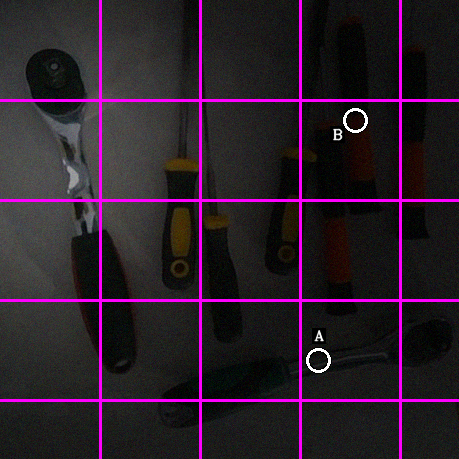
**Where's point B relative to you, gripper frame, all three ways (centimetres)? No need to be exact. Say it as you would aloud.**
right by seven centimetres / up by one centimetre / forward by sixteen centimetres

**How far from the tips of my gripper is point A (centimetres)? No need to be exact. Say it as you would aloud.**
seventeen centimetres

